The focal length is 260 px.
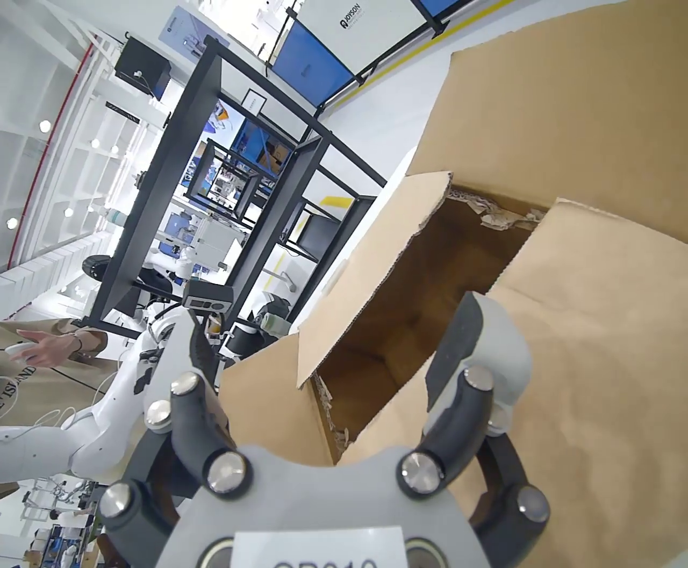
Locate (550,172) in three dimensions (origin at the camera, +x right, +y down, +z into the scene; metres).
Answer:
(0.134, -0.069, 0.155)

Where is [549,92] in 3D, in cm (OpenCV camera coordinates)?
(14.2, -12.8, 16.0)

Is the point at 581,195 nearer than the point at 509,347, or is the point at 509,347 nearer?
the point at 509,347

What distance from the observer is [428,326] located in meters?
0.368

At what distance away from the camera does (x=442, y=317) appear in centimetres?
35.6

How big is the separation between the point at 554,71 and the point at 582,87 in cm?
2.8

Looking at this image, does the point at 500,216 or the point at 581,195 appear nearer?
the point at 581,195

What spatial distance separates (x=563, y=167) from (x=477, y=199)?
64 millimetres

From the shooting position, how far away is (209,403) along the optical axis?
0.241 ft

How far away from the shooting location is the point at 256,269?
76.7cm

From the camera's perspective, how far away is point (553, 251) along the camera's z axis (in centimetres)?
14.1

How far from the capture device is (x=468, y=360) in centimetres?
7.6

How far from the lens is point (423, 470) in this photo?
5.8 centimetres

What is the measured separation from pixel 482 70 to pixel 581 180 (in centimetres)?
14.7

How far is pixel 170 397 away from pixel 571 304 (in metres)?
0.175

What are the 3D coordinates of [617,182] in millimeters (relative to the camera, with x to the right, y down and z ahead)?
(146, -52, 123)

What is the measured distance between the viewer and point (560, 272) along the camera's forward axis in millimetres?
134

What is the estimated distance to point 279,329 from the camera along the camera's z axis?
41.89 inches

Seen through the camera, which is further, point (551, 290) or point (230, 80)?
point (230, 80)

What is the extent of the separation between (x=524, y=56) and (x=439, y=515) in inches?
11.05

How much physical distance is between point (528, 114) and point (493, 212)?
71 millimetres

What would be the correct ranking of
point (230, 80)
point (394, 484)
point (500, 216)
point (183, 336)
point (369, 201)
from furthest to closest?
1. point (230, 80)
2. point (369, 201)
3. point (500, 216)
4. point (183, 336)
5. point (394, 484)

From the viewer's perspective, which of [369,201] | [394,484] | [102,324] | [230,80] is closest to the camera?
[394,484]
